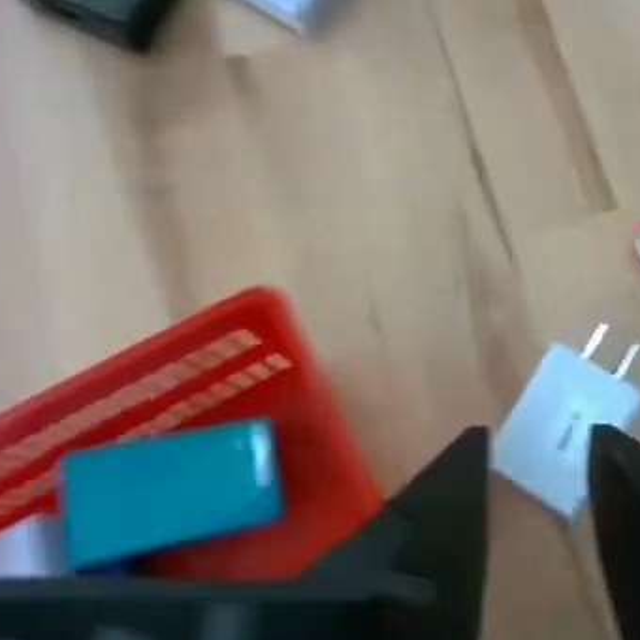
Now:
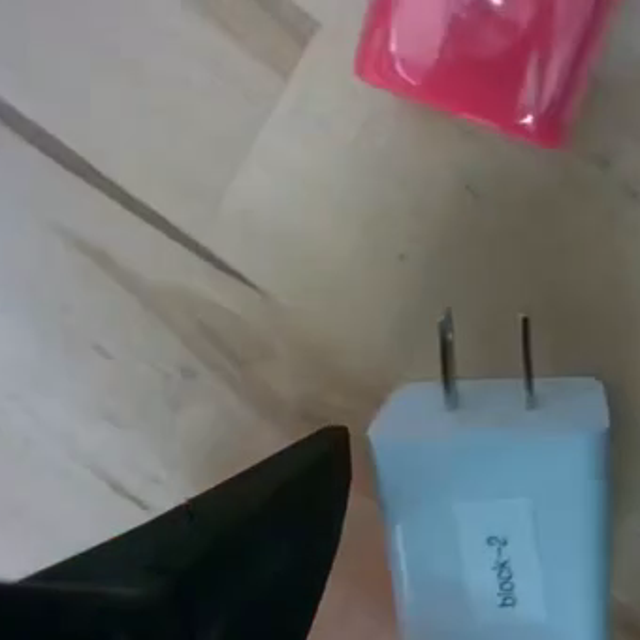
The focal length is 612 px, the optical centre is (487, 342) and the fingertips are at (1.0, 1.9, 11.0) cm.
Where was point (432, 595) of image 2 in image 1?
[527, 422]
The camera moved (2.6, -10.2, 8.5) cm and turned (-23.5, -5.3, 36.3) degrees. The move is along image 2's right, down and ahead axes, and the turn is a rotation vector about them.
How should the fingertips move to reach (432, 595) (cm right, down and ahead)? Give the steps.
In image 1: (527, 422)
Lens distortion: small
Without the rotation = (527, 422) rotated by (23.5, 5.3, -36.3) degrees = (545, 122)
Shift in y = 122 - 595 = -473 px
Pixels from centre = 122 - 342 = -220 px
Depth = (focal length × move down - pixels from centre × move ahead) / shift = (612 × (-10.2) - (-220) × 8.5) / (-473) = (-6242.4 - (-1870)) / (-473) = -4372.4 / (-473) = 9.2 cm
Right of the camera = (x - centre x) × depth / focal length = (432 - 487) × 9.2 / 612 = -0.8 cm
Down from the camera = (y - centre y) × depth / focal length = (595 - 342) × 9.2 / 612 = 3.8 cm
Offset = (right, down, depth) - fingertips = (-0.8, 3.8, 9.2) - (1.0, 1.9, 11.0) = (-1.8, 1.9, -1.8) cm
Between the fingers? maybe
